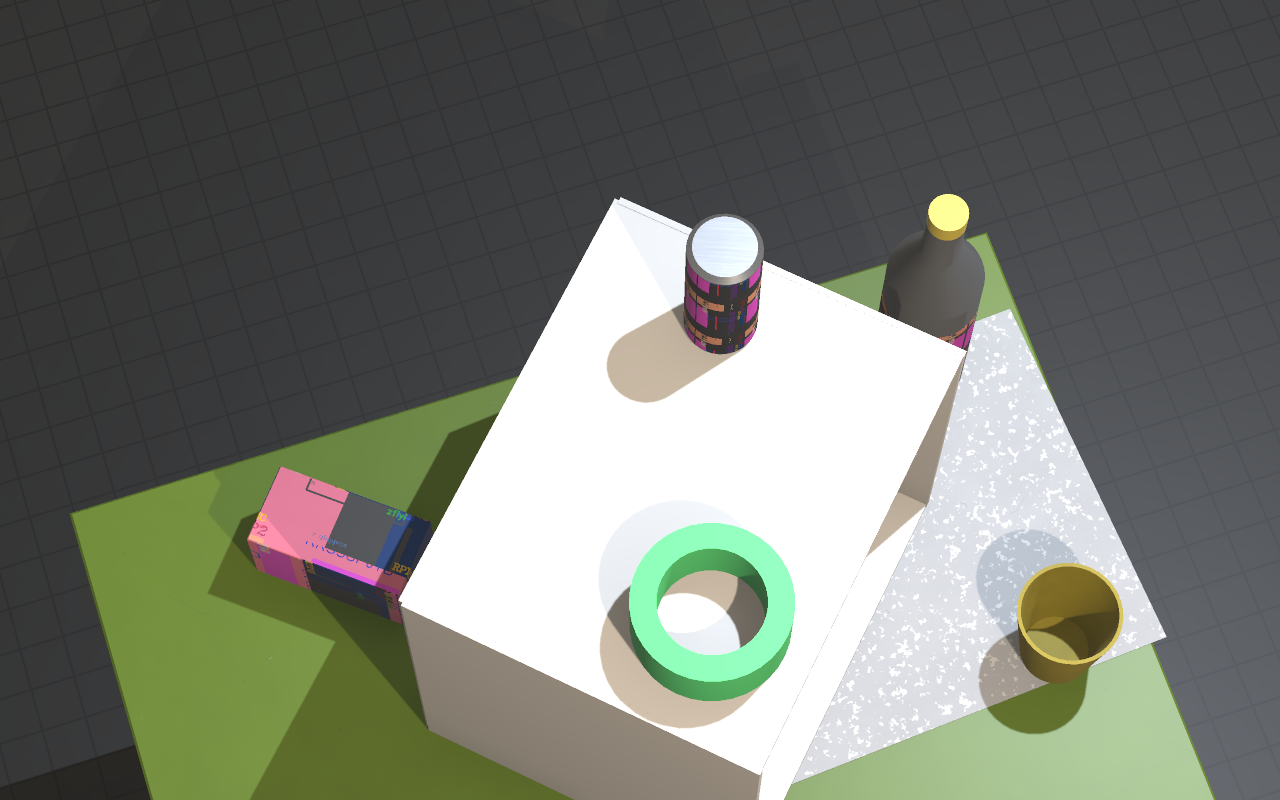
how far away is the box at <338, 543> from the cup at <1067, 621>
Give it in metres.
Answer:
Best guess: 0.58 m.
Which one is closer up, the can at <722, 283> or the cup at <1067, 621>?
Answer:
Going with the can.
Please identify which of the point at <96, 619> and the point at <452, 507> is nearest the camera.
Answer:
The point at <452, 507> is nearer the lens.
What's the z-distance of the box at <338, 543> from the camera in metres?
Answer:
2.55 m, roughly.
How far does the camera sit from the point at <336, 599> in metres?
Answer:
I'd estimate 2.61 m.
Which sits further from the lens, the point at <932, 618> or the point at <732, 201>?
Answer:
Probably the point at <732, 201>.
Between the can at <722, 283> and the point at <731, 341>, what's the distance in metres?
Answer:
approx 0.10 m
